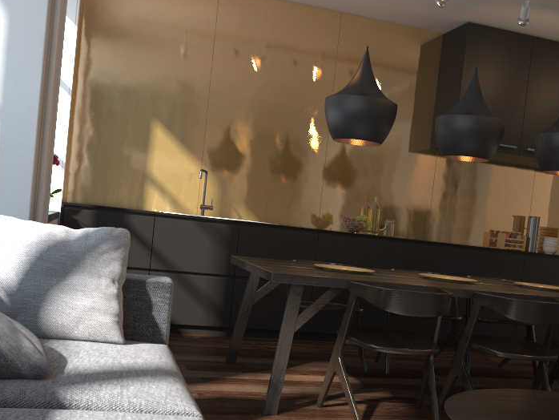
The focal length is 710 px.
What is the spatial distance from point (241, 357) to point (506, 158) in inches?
139

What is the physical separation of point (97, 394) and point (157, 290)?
915 millimetres

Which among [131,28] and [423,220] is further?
[423,220]

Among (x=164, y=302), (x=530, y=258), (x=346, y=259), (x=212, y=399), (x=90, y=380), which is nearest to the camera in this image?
(x=90, y=380)

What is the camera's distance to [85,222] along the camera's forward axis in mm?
5124

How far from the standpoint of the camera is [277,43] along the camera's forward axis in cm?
617

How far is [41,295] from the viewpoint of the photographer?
244cm

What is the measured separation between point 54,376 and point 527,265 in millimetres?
4917

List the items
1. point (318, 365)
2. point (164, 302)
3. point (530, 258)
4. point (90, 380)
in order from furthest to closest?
point (530, 258) → point (318, 365) → point (164, 302) → point (90, 380)

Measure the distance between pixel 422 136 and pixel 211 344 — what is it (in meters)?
2.86

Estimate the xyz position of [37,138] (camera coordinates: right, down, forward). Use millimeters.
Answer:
(-996, -292, 3022)

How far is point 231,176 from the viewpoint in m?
6.09

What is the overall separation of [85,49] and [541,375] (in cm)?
419

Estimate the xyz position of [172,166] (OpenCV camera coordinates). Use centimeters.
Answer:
(-88, -36, 596)

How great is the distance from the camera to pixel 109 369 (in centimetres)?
210

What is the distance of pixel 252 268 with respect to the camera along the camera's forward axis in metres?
3.76

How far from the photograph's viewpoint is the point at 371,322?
5.67 m

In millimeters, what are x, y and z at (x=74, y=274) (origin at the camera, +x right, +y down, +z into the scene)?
(-716, 227, 2517)

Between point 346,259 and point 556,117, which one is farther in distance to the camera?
point 556,117

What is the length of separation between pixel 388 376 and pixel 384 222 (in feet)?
7.20

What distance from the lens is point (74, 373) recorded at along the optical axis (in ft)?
6.53

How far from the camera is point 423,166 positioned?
652cm

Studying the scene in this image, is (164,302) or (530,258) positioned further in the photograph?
(530,258)
